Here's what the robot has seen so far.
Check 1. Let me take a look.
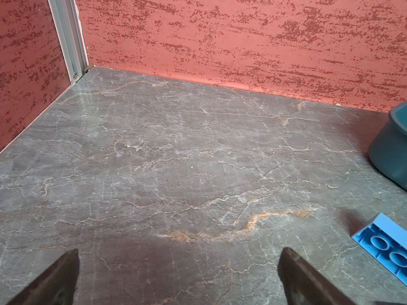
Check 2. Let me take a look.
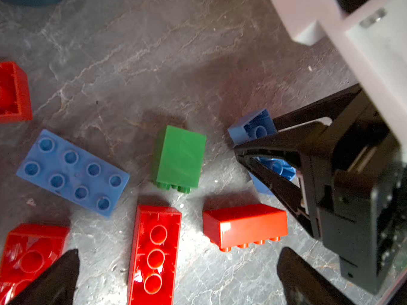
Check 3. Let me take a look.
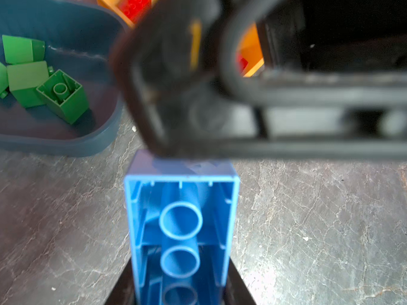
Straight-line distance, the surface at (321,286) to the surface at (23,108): 39.5 cm.
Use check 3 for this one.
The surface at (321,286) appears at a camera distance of 25.5 cm.
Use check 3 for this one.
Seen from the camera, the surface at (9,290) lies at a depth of 16.5 cm.
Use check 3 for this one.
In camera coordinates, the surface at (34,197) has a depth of 19.2 cm.
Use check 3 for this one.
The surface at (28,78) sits 19.4 cm from the camera.
